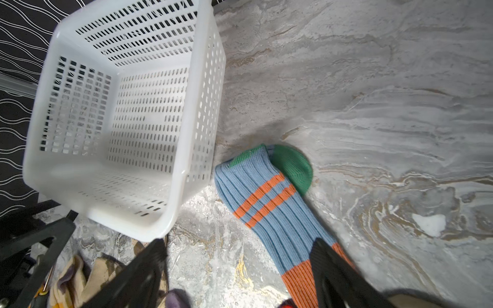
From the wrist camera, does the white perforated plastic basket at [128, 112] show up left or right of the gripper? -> Left for the white perforated plastic basket at [128, 112].
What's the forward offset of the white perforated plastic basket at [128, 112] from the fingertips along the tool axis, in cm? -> Looks like 27.4 centimetres.
